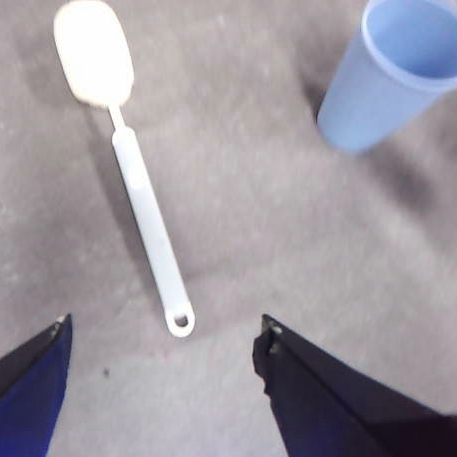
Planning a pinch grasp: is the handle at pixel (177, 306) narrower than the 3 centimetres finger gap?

Yep

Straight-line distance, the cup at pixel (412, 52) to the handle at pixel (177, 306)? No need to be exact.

26 centimetres

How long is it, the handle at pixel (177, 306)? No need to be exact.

17 centimetres

